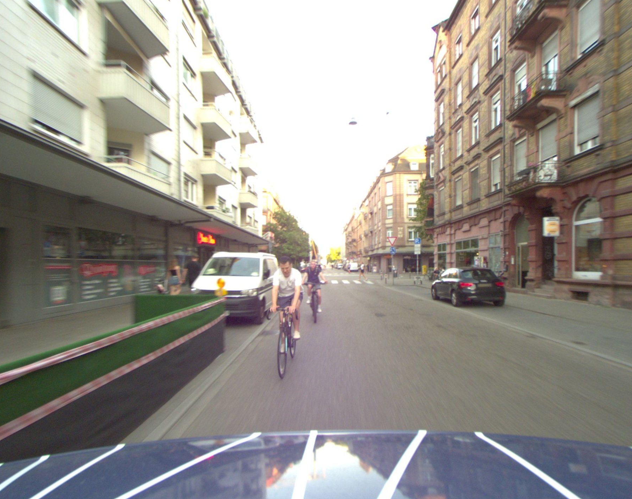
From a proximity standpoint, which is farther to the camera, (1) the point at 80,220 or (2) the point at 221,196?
(2) the point at 221,196

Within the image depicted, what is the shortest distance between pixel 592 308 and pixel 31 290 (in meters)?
16.5

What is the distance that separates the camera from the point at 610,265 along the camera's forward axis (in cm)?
1051

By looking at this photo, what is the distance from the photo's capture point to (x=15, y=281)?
718 cm

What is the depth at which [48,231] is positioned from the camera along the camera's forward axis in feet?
26.7

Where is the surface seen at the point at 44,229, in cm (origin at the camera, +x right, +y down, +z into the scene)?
(-677, -47, 804)

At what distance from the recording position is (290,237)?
5593cm

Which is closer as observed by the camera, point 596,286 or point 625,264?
point 625,264

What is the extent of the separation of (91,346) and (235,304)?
119 inches

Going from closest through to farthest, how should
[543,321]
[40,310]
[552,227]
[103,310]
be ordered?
[40,310] < [543,321] < [103,310] < [552,227]

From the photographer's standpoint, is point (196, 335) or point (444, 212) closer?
point (196, 335)

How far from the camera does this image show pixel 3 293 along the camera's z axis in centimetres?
698

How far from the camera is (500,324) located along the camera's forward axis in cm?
874

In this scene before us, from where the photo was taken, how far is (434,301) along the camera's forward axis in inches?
549

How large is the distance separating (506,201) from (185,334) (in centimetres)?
1711

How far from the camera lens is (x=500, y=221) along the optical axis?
1732cm

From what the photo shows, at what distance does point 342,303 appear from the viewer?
45.4ft

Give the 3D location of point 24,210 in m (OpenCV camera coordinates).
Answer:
(-6.82, -0.90, 7.58)

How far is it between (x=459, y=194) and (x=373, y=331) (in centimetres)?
1814

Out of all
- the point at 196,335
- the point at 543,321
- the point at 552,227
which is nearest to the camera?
the point at 196,335

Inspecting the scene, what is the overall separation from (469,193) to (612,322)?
13.9 meters

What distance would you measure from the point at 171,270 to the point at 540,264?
15277 millimetres

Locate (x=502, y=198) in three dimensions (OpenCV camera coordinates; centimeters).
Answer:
(976, -261, 1712)
